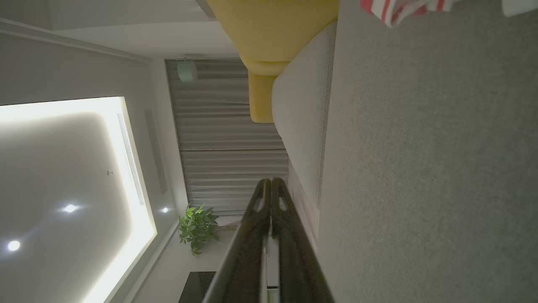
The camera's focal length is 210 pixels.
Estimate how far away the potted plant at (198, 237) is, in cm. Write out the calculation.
True size ≈ 73.2 cm
Opposite edges: (198, 209), (199, 254)
Size in the image = √((199 - 198)² + (254 - 209)²) = 45 px
Distance from the camera = focal length · true size / size in the image = 210 · 73.2 / 45 = 341.6 cm
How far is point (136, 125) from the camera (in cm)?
306.0
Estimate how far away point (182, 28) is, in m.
1.693
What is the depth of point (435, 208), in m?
0.144
